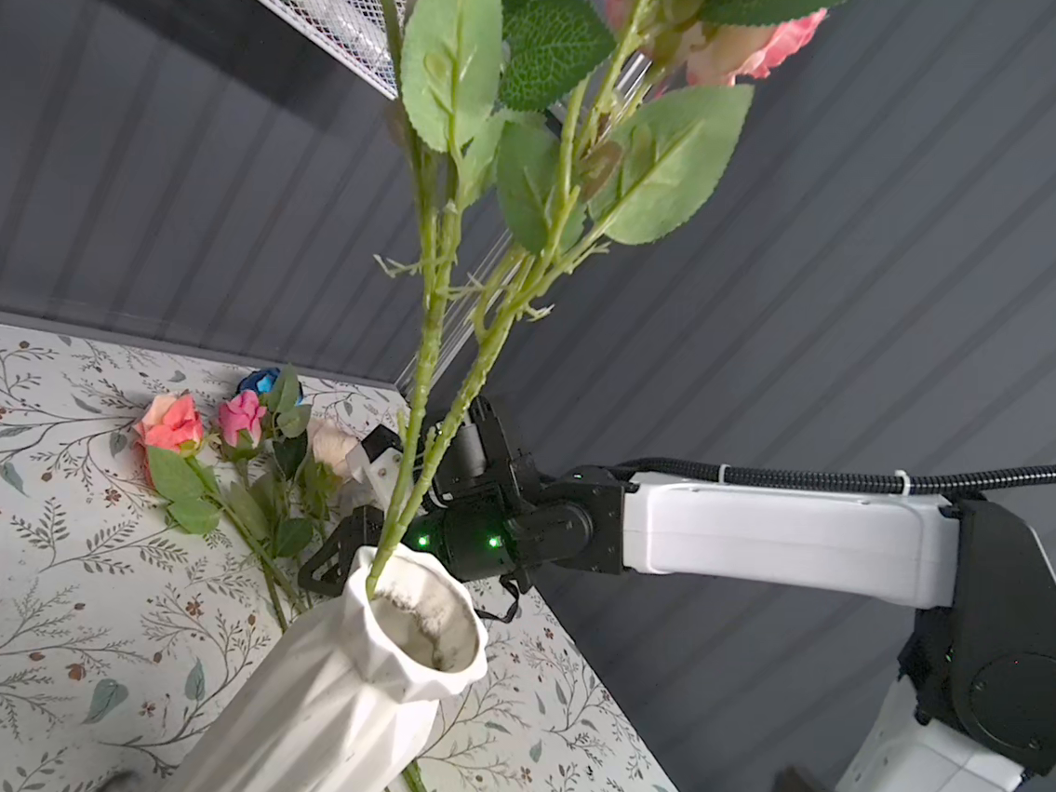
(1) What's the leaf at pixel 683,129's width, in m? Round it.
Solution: That'd be about 0.04 m.
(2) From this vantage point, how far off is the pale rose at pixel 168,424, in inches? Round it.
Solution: About 21 in.
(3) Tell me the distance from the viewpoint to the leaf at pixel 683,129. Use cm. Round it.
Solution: Approximately 19 cm.
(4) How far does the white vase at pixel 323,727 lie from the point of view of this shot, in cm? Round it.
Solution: Around 25 cm.
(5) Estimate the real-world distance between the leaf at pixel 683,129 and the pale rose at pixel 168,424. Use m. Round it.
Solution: It's about 0.48 m.
